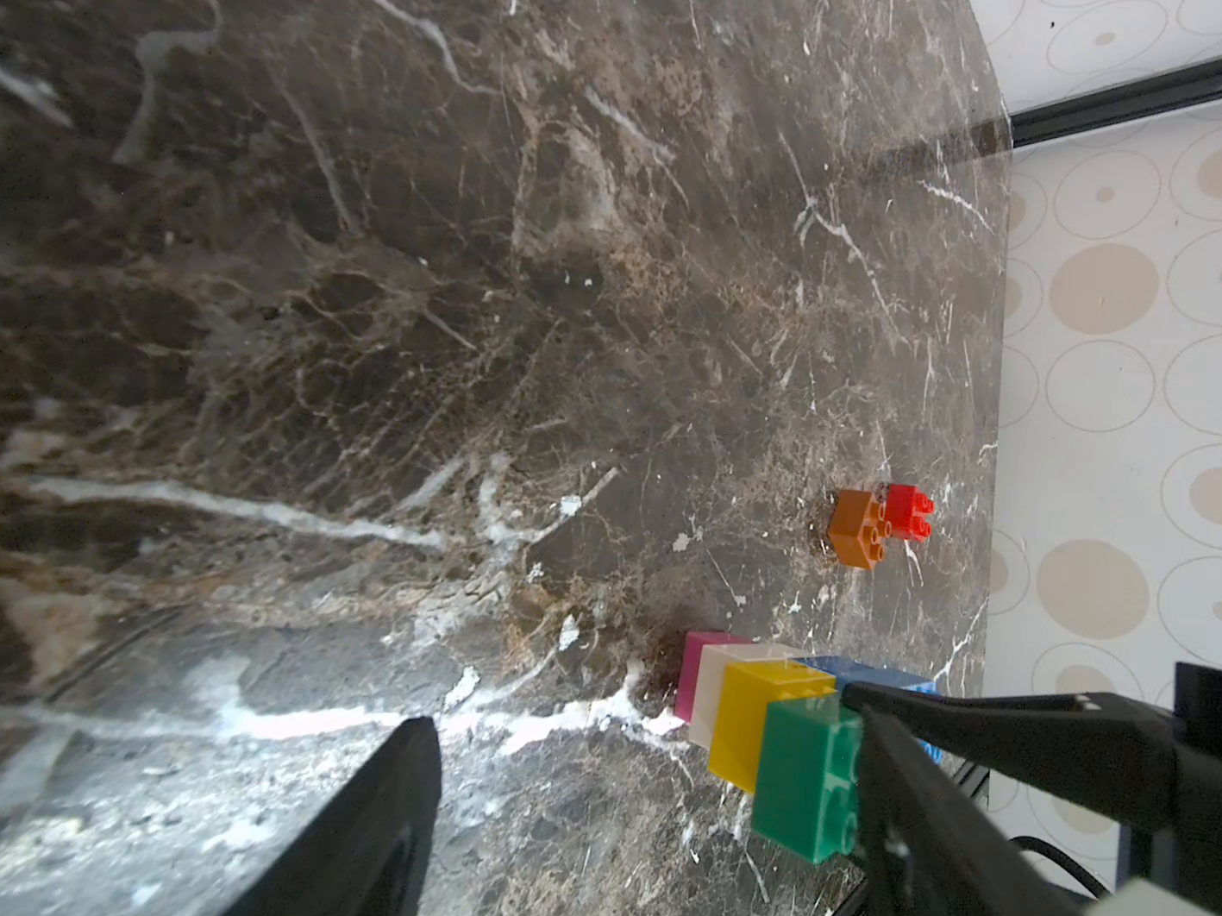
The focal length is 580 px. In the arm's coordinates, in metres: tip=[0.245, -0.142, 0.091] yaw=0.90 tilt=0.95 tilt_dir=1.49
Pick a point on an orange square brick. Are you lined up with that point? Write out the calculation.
Orange square brick: pixel (856, 530)
Spot straight below the gripper: (404, 630)
Error right in the image ≈ 0.258 m
Error up in the image ≈ -0.008 m (as if seen from straight overhead; perspective puts the point's pixel above the landing spot)
Image right, in the arm's axes = (cos(yaw), sin(yaw)) = (cos(0.90), sin(0.90)) = (0.622, 0.783)
Image up, in the arm's axes = (-sin(yaw), cos(yaw)) = (-0.783, 0.622)
Move = error right × image right + error up × image up = 0.258 × (0.622, 0.783) + (-0.008) × (-0.783, 0.622) = (0.167, 0.197) m
Target = tip + move = (0.245, -0.142) + (0.167, 0.197) = (0.412, 0.055) m
Length of the move = √(0.167² + 0.197²) = 0.258 m
Lined up (within 0.02 m)? 0.258 ≥ 0.02, so no
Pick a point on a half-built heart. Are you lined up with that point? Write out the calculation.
Half-built heart: pixel (740, 714)
Spot straight below the gripper: (404, 630)
Error right in the image ≈ 0.083 m
Error up in the image ≈ -0.035 m
Image right, in the arm's axes = (cos(yaw), sin(yaw)) = (cos(0.90), sin(0.90)) = (0.622, 0.783)
Image up, in the arm's axes = (-sin(yaw), cos(yaw)) = (-0.783, 0.622)
Move = error right × image right + error up × image up = 0.083 × (0.622, 0.783) + (-0.035) × (-0.783, 0.622) = (0.079, 0.043) m
Target = tip + move = (0.245, -0.142) + (0.079, 0.043) = (0.324, -0.099) m
Length of the move = √(0.079² + 0.043²) = 0.090 m
Lined up (within 0.02 m)? 0.090 ≥ 0.02, so no
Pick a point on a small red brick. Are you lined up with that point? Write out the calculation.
Small red brick: pixel (907, 511)
Spot straight below the gripper: (404, 630)
Error right in the image ≈ 0.351 m
Error up in the image ≈ -0.009 m (as if seen from straight overhead; perspective puts the point's pixel above the landing spot)
Image right, in the arm's axes = (cos(yaw), sin(yaw)) = (cos(0.90), sin(0.90)) = (0.622, 0.783)
Image up, in the arm's axes = (-sin(yaw), cos(yaw)) = (-0.783, 0.622)
Move = error right × image right + error up × image up = 0.351 × (0.622, 0.783) + (-0.009) × (-0.783, 0.622) = (0.225, 0.269) m
Target = tip + move = (0.245, -0.142) + (0.225, 0.269) = (0.470, 0.127) m
Length of the move = √(0.225² + 0.269²) = 0.351 m
Lined up (within 0.02 m)? 0.351 ≥ 0.02, so no
